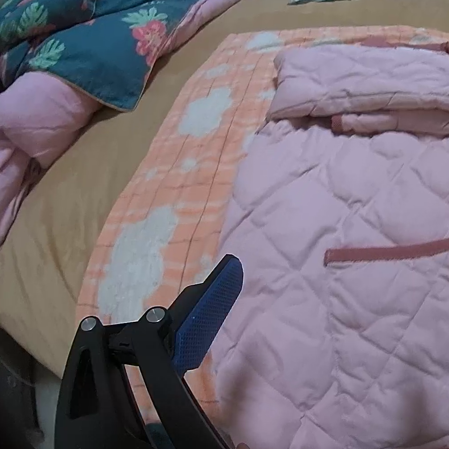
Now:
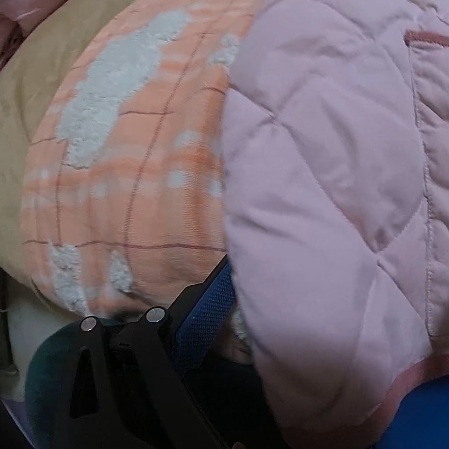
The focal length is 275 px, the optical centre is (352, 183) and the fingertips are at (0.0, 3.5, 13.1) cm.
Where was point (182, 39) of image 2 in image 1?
[175, 243]
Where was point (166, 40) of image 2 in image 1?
[164, 243]
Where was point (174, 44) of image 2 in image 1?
[170, 249]
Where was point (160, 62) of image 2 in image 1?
[164, 269]
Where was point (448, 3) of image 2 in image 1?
[378, 185]
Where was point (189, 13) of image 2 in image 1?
[176, 214]
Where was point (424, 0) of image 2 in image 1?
[350, 196]
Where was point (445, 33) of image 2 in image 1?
[359, 243]
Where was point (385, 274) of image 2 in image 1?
[310, 422]
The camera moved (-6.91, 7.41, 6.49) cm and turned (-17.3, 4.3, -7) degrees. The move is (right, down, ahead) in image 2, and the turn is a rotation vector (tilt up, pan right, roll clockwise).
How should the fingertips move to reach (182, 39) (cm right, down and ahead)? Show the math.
In image 1: (175, 243)
Lens distortion: too large to triangulate
Depth by eye ~ 14.9 cm
Right of the camera ~ -12.1 cm
Down from the camera ~ -10.2 cm
Offset = (right, down, depth) - fingertips = (-12.1, -10.2, 14.9) - (0.0, 3.5, 13.1) = (-12.1, -13.7, 1.8) cm
Between the fingers? no
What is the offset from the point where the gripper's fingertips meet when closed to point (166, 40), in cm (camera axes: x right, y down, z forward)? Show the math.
In image 1: (164, 243)
Lens distortion: too large to triangulate
Depth by eye ~ 14.7 cm
Right of the camera ~ -13.6 cm
Down from the camera ~ -10.5 cm
Offset = (right, down, depth) - fingertips = (-13.6, -10.5, 14.7) - (0.0, 3.5, 13.1) = (-13.6, -14.0, 1.6) cm
Between the fingers? no
